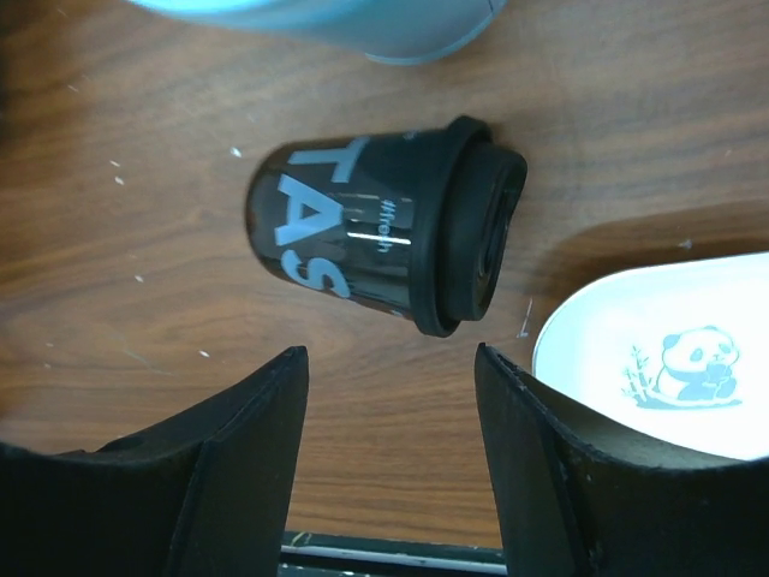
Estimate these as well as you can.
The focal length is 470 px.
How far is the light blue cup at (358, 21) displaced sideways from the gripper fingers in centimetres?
left: 0.7 centimeters
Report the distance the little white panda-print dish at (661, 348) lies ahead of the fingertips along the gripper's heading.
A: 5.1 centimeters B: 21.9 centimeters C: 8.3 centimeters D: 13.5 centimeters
A: 5.1 centimeters
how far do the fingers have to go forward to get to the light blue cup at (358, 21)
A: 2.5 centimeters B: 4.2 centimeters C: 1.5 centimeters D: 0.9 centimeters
B: 4.2 centimeters
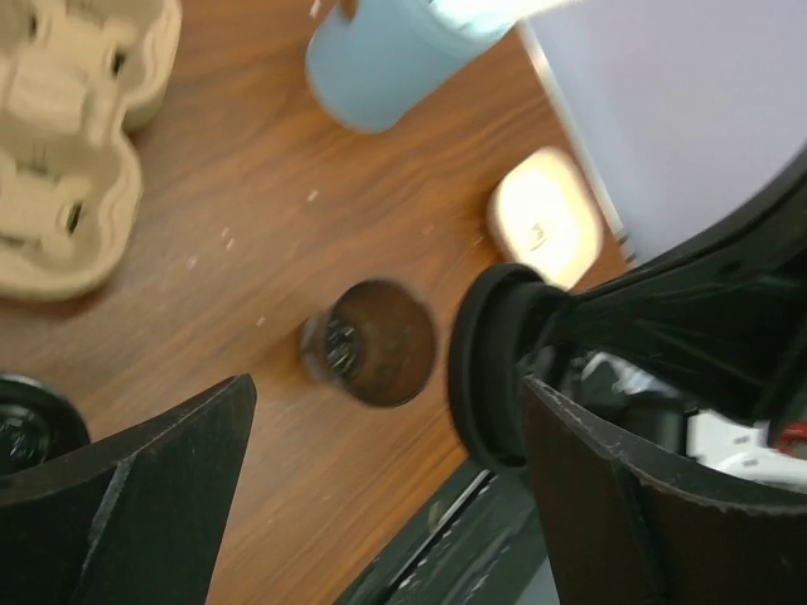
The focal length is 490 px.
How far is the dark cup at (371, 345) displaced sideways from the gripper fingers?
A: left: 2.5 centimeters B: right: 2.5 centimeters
A: left: 2.5 centimeters
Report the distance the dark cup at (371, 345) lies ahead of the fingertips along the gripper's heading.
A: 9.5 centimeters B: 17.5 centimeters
B: 17.5 centimeters
